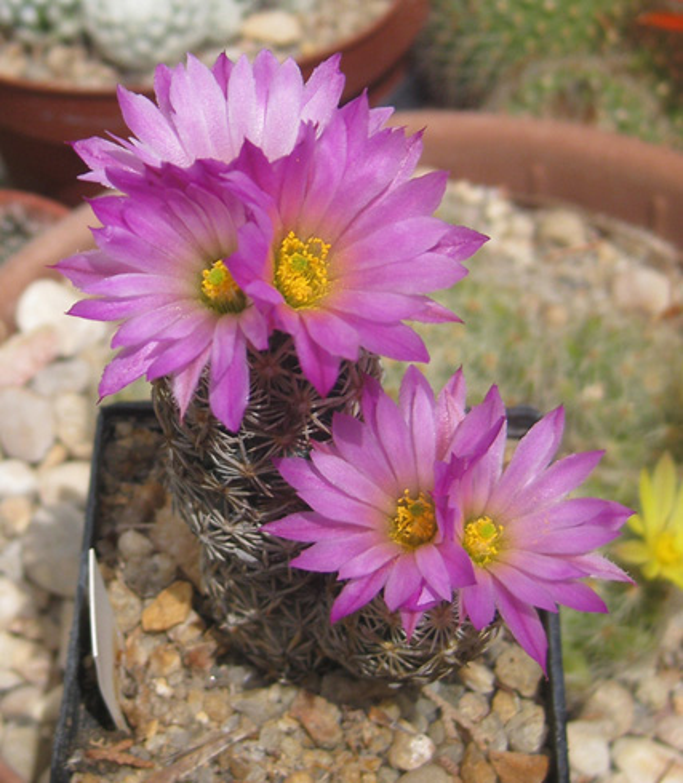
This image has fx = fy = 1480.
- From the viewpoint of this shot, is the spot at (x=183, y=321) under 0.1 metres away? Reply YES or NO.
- NO.
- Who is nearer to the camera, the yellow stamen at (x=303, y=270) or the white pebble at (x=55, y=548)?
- The yellow stamen.
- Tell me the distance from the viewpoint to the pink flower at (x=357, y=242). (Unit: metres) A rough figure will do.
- 0.22 metres.
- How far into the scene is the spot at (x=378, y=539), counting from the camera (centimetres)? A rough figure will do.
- 24 centimetres.
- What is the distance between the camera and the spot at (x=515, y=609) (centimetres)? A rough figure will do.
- 23 centimetres.
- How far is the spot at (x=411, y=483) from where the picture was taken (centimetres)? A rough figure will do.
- 24 centimetres.
